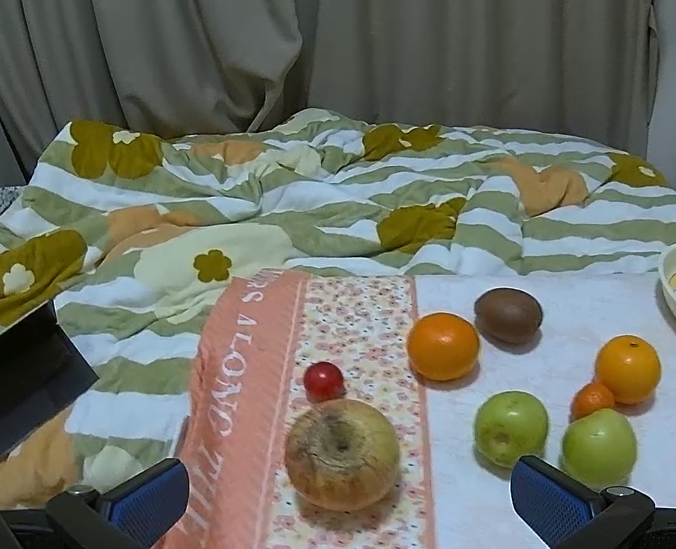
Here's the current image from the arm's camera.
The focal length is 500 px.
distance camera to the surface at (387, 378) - 399 millimetres
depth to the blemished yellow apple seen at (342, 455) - 279 millimetres
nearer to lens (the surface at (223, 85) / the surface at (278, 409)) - The surface at (278, 409)
